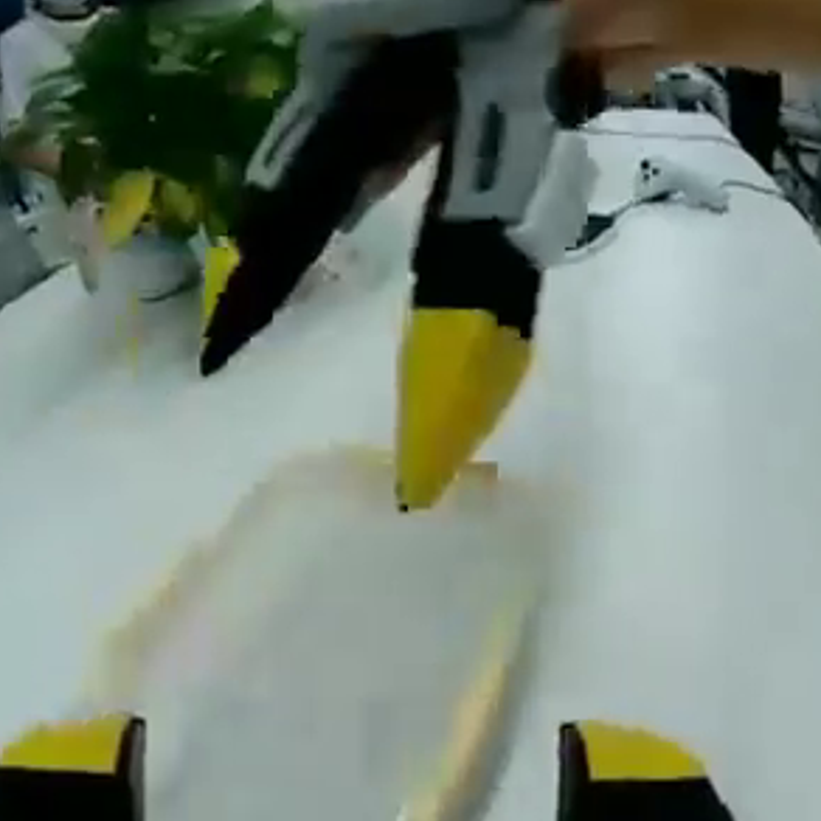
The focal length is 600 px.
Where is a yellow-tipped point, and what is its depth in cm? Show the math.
Position in the image: (465, 364)
Edges: (460, 470), (467, 310)
Apparent size = √((467 - 460)² + (470 - 310)²) = 160 px
Actual size ≈ 3.6 cm
Depth = focal length × actual size / apparent size = 600 × 3.6 / 160 = 13.5 cm
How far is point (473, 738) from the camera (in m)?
0.195
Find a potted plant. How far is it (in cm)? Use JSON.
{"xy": [158, 111], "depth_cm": 39.8}
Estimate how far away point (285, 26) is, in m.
0.394
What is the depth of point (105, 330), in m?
0.656
